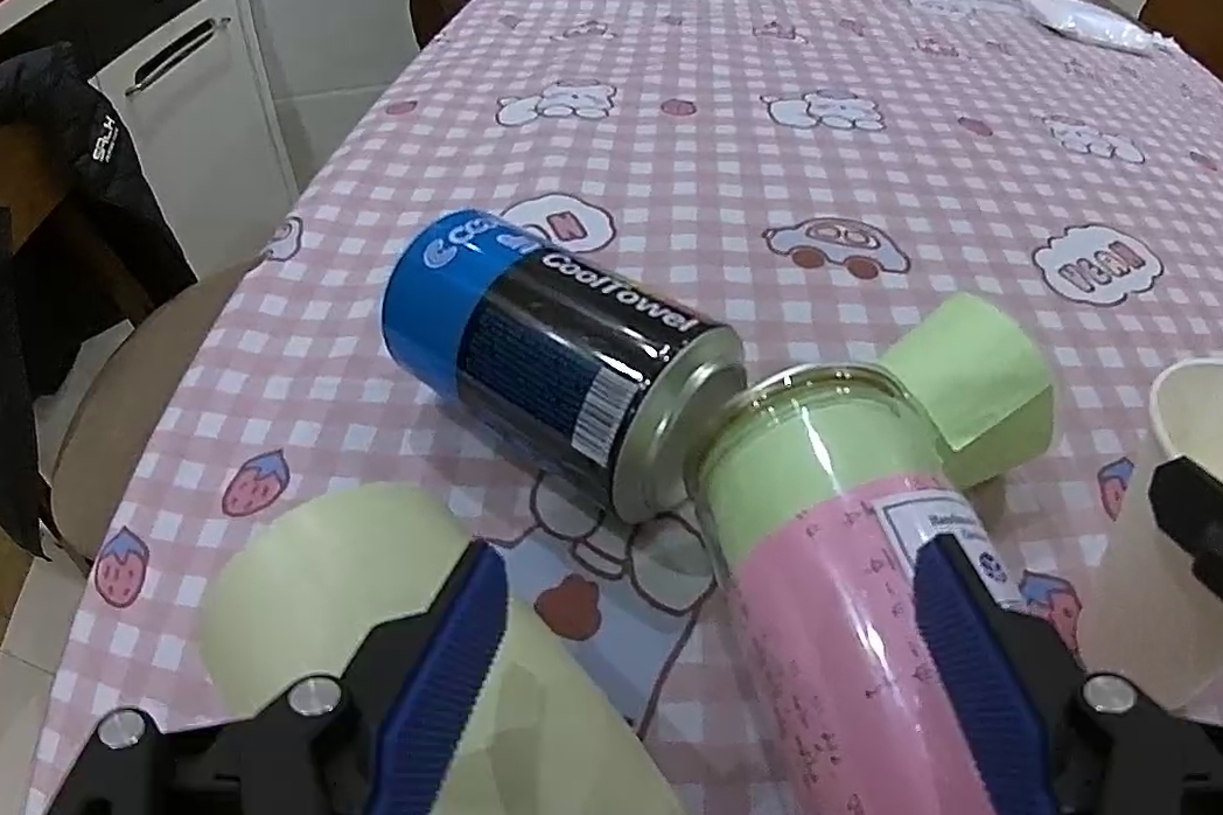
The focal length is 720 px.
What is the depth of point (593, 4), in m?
0.608
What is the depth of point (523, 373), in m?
0.199
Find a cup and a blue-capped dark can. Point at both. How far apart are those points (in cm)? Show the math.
Cup: pixel (1152, 625), depth ≈ 15.0 cm
Blue-capped dark can: pixel (614, 382), depth ≈ 18.8 cm
Offset in the image plane ≈ 15.1 cm
Depth offset = 18.8 − 15.0 = 3.8 cm
Distance = √(offset in the image plane² + depth offset²) = √(15.1² + 3.8²) = 15.6 cm
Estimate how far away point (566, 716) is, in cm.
12.3
